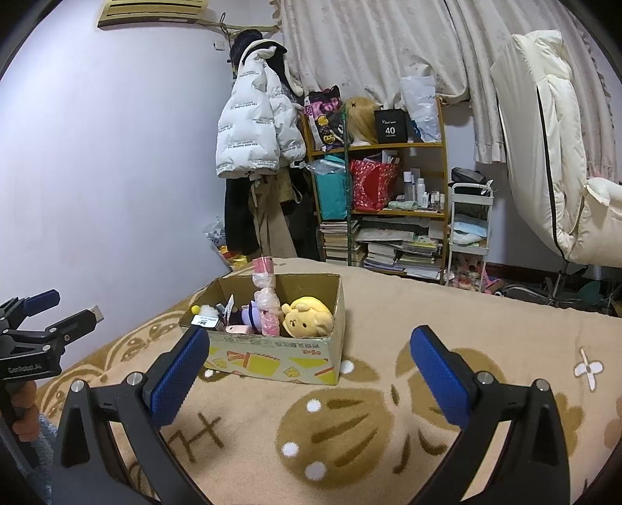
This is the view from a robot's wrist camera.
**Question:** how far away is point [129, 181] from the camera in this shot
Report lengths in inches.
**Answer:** Around 37.8 inches.

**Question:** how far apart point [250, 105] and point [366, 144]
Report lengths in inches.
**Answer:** About 22.9 inches, straight-line.

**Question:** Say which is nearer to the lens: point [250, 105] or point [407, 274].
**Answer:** That's point [250, 105].

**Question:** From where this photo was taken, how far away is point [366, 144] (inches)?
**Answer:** Depth: 41.2 inches.

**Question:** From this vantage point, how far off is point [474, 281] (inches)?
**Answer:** That's 39.3 inches.

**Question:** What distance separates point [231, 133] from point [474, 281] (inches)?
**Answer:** It comes to 53.8 inches.

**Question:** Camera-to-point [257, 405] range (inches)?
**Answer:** 11.9 inches or so.

